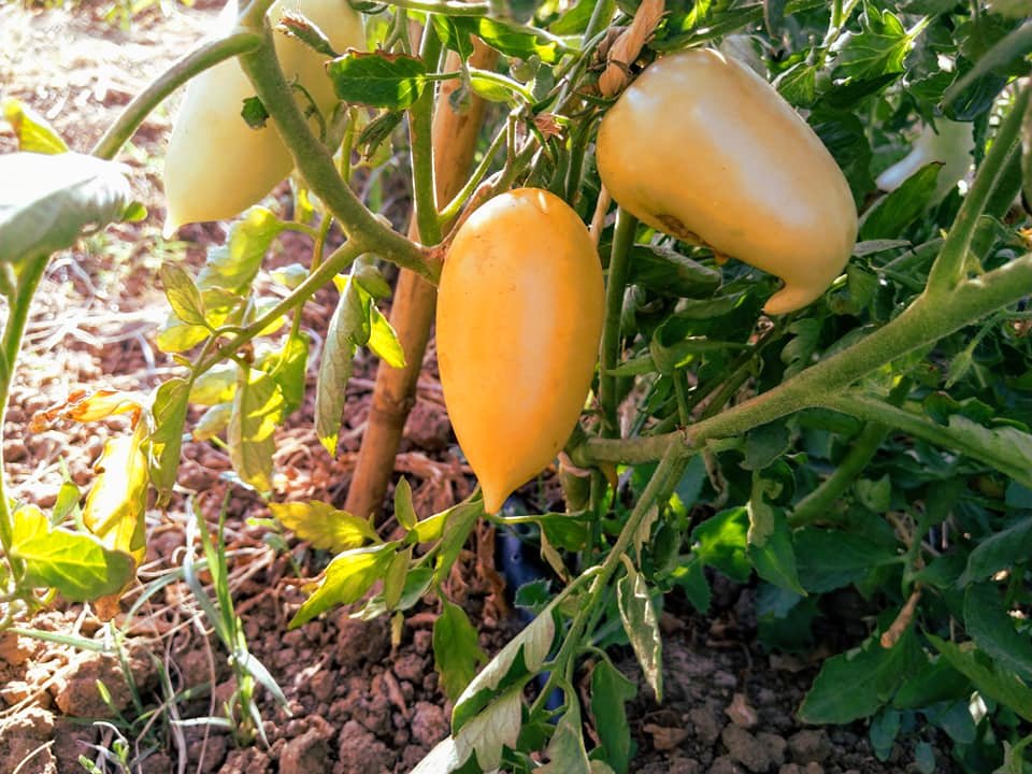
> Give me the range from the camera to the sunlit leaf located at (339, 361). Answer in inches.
17.2 inches
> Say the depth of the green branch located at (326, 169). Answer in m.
0.394 meters
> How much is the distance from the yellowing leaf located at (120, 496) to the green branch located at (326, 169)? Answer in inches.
4.5 inches
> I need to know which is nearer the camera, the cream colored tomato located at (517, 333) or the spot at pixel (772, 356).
the cream colored tomato located at (517, 333)
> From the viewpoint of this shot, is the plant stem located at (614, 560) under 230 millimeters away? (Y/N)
N
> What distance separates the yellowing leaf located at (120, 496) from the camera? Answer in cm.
42.9 centimeters
